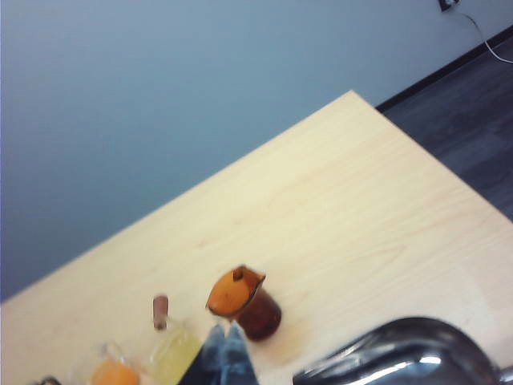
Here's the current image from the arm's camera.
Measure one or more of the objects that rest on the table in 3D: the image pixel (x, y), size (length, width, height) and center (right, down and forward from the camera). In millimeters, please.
1. brown glass pitcher: [239, 295]; [59, 56, 61]; [-8, 120, 391] mm

